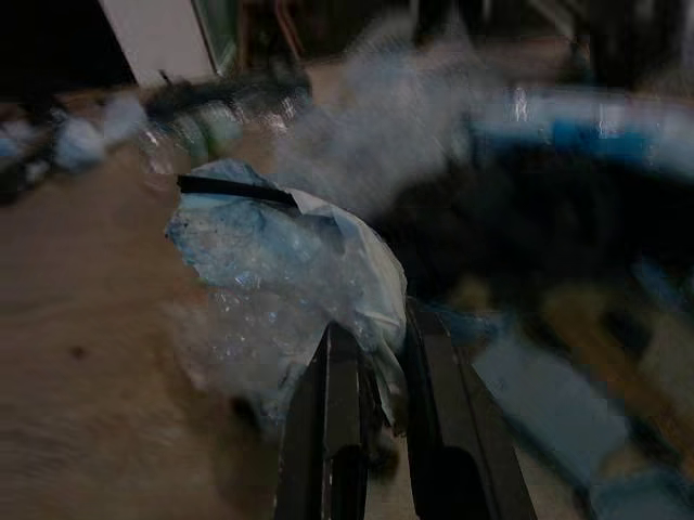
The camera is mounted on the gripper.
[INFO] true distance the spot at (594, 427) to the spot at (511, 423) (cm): 3.9
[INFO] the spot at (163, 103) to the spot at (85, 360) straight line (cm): 32.6
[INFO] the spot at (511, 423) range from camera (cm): 22.7
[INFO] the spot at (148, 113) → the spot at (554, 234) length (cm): 46.6
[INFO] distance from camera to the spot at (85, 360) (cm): 31.1
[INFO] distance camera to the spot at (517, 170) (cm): 26.6
